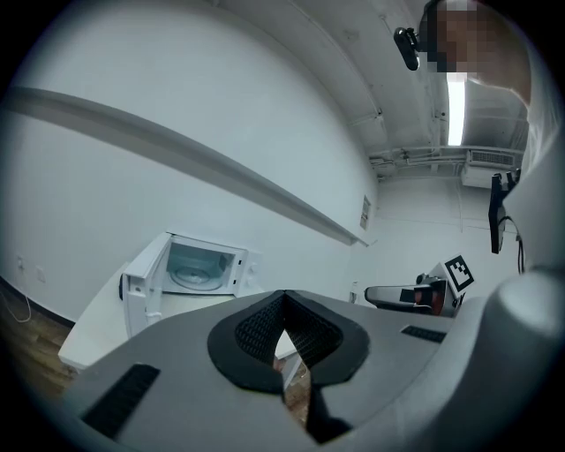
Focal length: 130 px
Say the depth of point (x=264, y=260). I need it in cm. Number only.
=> 108.0
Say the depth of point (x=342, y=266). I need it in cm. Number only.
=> 202.6
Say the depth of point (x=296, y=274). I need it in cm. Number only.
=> 133.9
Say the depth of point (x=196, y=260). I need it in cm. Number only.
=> 70.0
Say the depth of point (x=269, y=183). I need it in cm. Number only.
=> 94.1
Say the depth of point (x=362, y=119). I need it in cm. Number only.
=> 141.4
